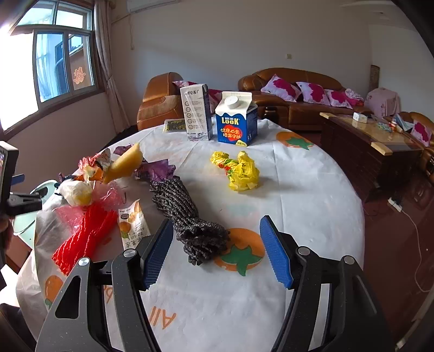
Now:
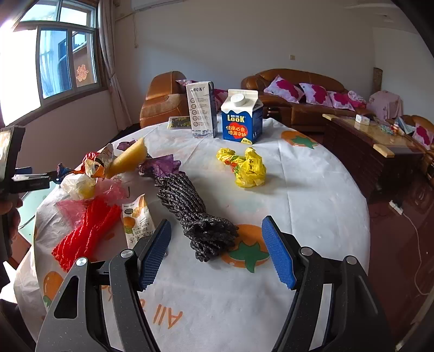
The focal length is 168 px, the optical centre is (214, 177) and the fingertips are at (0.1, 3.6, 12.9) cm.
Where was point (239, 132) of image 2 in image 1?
[233, 134]
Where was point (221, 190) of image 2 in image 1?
[214, 194]
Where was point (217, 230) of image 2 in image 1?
[208, 234]
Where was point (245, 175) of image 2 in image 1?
[238, 179]
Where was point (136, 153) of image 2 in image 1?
[132, 159]
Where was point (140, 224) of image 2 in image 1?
[135, 229]
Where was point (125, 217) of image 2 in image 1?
[121, 222]
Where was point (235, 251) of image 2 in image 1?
[227, 255]
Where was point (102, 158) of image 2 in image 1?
[100, 162]
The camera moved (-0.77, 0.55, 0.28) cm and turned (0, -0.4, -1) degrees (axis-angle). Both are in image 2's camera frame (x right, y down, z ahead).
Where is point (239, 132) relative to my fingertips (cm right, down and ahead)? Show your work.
Match in image 1: (233, 134)
Lens distortion: small
Corrected for the turn = (233, 134) rotated by (0, 0.4, 1) degrees = (235, 134)
Parallax in x = 235 - 239 = -4 px, too small to triangulate
Depth ≈ 34.1 cm
Right of the camera ≈ 5.2 cm
Down from the camera ≈ -9.5 cm
From the fingertips = (right, down, depth) - fingertips = (5.2, -9.5, 34.1) - (0.1, 3.6, 12.9) = (5.1, -13.1, 21.2) cm
Is that point where the fingertips would close? no
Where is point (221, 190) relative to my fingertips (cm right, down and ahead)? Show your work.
Match in image 1: (214, 194)
Lens distortion: small
Corrected for the turn = (214, 194) rotated by (0, 0.4, 1) degrees = (215, 194)
Parallax in x = 215 - 221 = -6 px, too small to triangulate
Depth ≈ 22.4 cm
Right of the camera = (x - centre x) · depth / focal length = (221 - 214) · 22.4 / 168 = 0.9 cm
Down from the camera = (y - centre y) · depth / focal length = (190 - 177) · 22.4 / 168 = 1.7 cm
From the fingertips = (right, down, depth) - fingertips = (0.9, 1.7, 22.4) - (0.1, 3.6, 12.9) = (0.8, -1.9, 9.5) cm
Is that point where the fingertips would close? no
